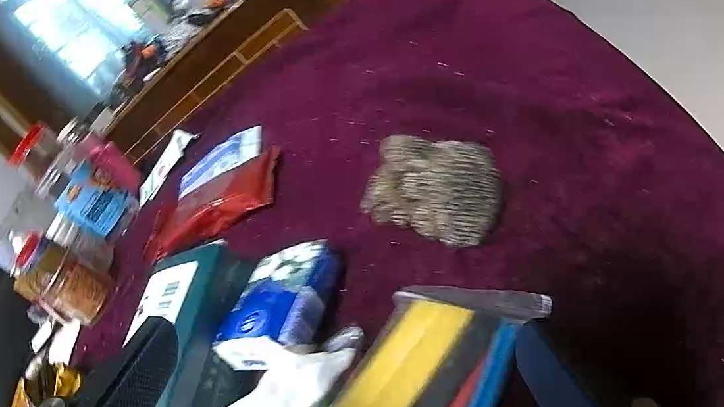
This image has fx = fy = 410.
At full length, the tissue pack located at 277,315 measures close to 84 mm.
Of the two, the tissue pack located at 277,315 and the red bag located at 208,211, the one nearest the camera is the tissue pack.
